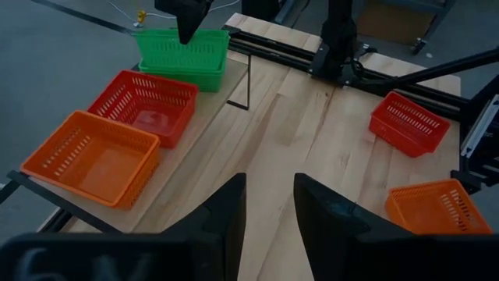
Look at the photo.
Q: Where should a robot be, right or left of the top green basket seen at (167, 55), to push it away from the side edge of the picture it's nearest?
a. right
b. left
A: b
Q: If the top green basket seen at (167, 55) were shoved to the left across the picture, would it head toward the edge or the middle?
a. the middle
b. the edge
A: b
